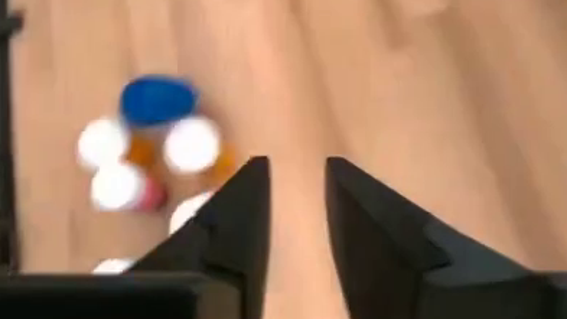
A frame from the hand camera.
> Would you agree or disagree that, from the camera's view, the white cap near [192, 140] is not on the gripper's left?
disagree
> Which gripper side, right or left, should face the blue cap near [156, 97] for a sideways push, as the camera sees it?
left
